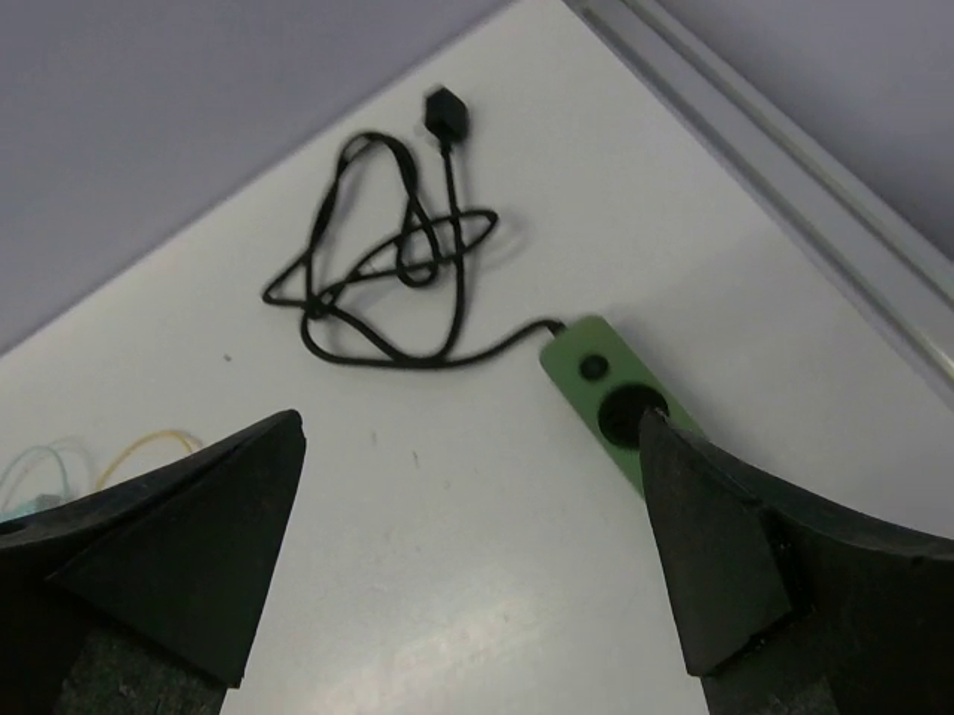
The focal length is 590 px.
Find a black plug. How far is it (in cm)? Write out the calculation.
Position in the image: (444, 112)
Endpoints: (428, 94), (464, 140)
Size in pixels = sqrt((464 - 428)^2 + (140 - 94)^2) = 58 px
Real size ≈ 4.4 cm
Distance = focal length * real size / size in pixels = 590 * 4.4 / 58 = 44.8 cm
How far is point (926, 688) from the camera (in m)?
0.054
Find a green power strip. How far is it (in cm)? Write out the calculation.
Position in the image: (588, 361)
Endpoints: (585, 425), (651, 373)
Size in pixels = sqrt((651 - 585)^2 + (425 - 373)^2) = 84 px
Real size ≈ 4.5 cm
Distance = focal length * real size / size in pixels = 590 * 4.5 / 84 = 31.6 cm
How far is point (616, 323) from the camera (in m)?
0.366
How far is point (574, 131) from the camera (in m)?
0.434
